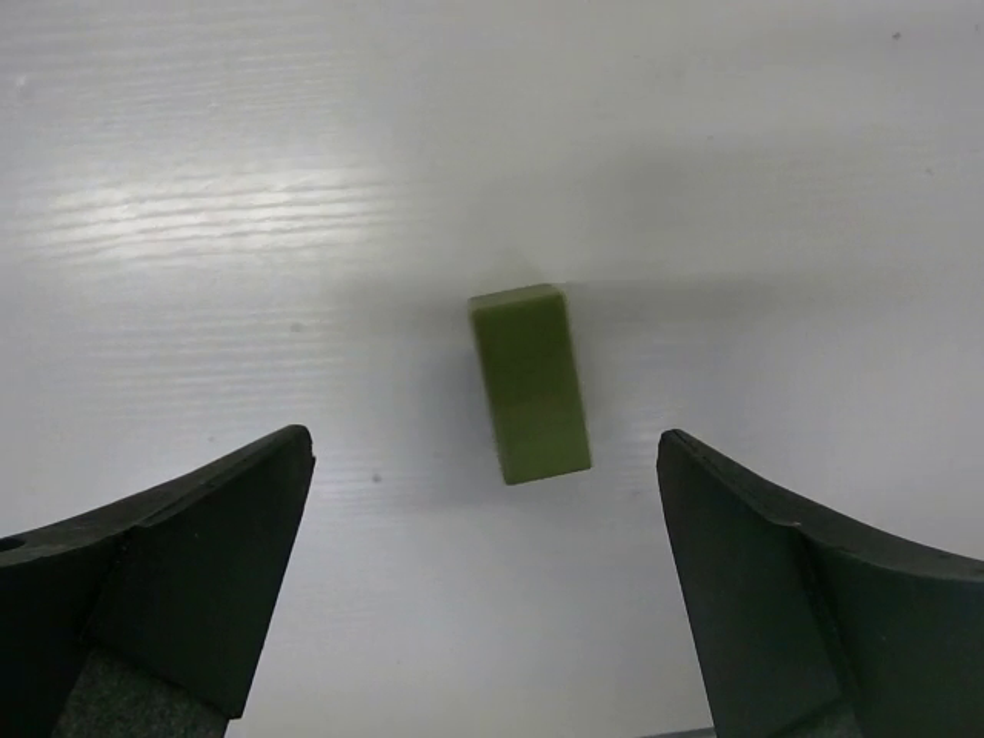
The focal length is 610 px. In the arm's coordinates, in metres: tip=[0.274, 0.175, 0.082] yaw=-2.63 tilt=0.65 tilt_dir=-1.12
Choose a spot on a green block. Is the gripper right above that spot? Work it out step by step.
Green block: at (520, 329)
Going straight down, the gripper lands at: (482, 393)
Offset right in the image ≈ 0.012 m
Offset up in the image ≈ 0.021 m
Image right, in the arm's axes = (cos(yaw), sin(yaw)) = (cos(-2.63), sin(-2.63)) = (-0.872, -0.490)
Image up, in the arm's axes = (-sin(yaw), cos(yaw)) = (0.490, -0.872)
Move = offset right · image right + offset up · image up = 0.012 · (-0.872, -0.490) + 0.021 · (0.490, -0.872) = (0.000, -0.024) m
New position = tip + move = (0.274, 0.175) + (0.000, -0.024) = (0.274, 0.151) m
Length of the move = √(0.000² + (-0.024)²) = 0.024 m
Lined up (within 0.02 m)? 0.024 ≥ 0.02, so no
